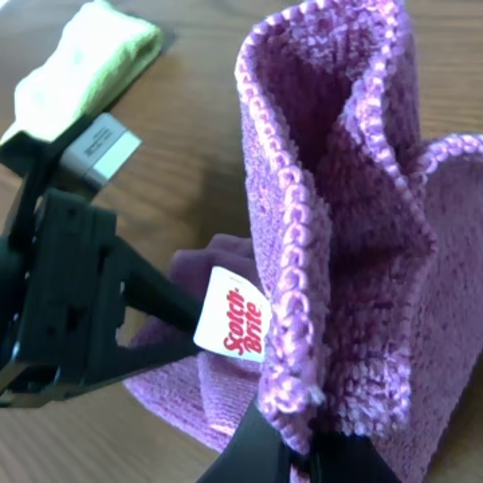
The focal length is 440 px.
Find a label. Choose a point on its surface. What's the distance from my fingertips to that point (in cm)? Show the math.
Where the fingertips would meet: at (297, 399), depth ≈ 9.5 cm
Label: at (235, 321), depth ≈ 16.7 cm
Forward = object depth − fingertip depth = 16.7 − 9.5 = 7.2 cm
Right of the fingertips ≈ -2.4 cm
Down from the fingertips ≈ -0.3 cm
Distance = √(forward² + right² + down²) = √(7.2² + (-2.4)² + (-0.3)²) = 7.6 cm
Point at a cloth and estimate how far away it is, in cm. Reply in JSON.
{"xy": [109, 46], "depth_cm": 40.1}
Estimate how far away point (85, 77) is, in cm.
39.3
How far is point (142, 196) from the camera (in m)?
0.328
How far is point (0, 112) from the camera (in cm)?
51.6
